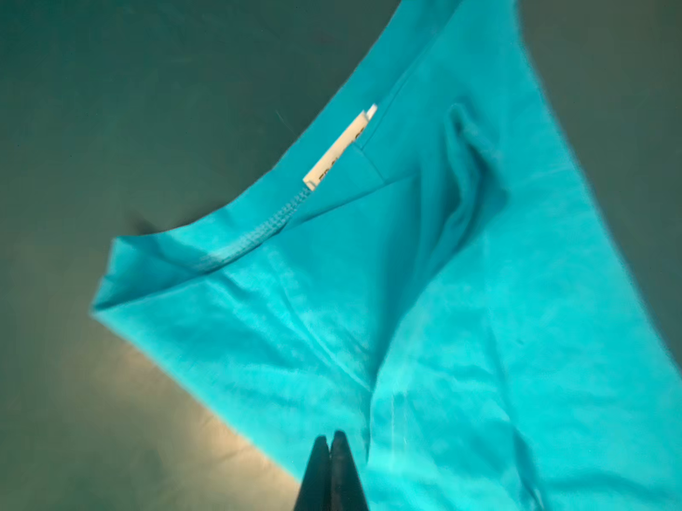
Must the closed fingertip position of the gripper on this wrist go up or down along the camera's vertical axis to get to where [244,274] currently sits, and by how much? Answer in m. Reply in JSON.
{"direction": "up", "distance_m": 0.044}

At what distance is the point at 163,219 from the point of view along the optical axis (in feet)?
0.431

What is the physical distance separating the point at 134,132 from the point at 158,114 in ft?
0.042

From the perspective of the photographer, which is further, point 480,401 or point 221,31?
point 480,401

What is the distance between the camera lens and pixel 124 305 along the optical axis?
0.437 feet

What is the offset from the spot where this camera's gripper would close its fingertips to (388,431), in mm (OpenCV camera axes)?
(30, 38, 64)

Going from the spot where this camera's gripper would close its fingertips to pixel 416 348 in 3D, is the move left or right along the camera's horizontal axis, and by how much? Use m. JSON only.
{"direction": "right", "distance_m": 0.043}

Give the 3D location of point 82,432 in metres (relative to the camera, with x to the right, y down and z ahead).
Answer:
(-0.141, 0.090, 0.149)

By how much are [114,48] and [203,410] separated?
0.164 meters

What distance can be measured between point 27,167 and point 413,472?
0.238 m

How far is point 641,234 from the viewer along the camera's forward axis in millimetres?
157

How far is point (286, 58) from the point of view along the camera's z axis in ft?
0.407

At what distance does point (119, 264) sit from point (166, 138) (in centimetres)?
5.9

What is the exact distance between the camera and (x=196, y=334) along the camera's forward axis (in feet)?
0.458

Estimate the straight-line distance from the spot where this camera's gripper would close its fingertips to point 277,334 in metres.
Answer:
0.059

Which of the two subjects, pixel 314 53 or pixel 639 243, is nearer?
pixel 314 53

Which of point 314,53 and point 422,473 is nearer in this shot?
point 314,53

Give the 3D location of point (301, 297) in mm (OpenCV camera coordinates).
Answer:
(-20, 19, 140)

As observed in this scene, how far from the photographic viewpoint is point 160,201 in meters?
0.130

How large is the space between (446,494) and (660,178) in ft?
0.647

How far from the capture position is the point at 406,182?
138 mm

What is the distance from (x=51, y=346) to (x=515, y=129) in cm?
24.9

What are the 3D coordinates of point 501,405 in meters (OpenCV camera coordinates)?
(0.090, 0.079, 0.163)

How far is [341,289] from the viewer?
5.59 inches

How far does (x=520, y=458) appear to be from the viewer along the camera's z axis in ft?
0.556
